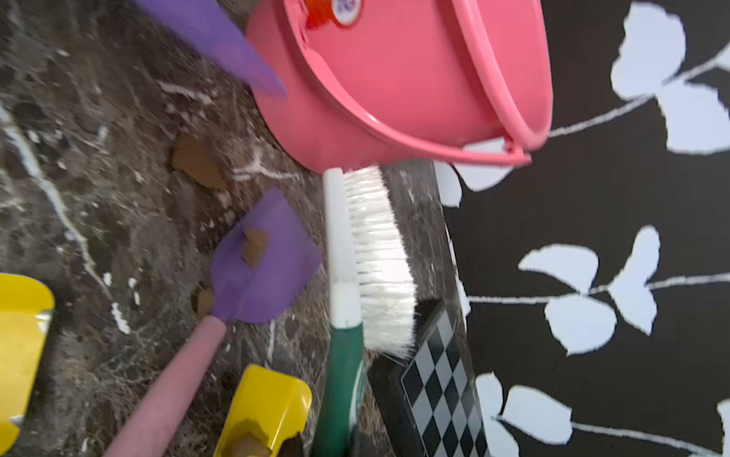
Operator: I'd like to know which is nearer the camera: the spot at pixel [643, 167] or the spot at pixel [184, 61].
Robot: The spot at pixel [184, 61].
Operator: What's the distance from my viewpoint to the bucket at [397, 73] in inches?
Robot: 8.8 inches.
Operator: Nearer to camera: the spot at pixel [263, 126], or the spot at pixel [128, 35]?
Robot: The spot at pixel [128, 35].
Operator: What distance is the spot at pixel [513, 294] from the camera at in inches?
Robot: 22.6 inches.
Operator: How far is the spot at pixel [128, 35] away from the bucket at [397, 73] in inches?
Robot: 6.6 inches.
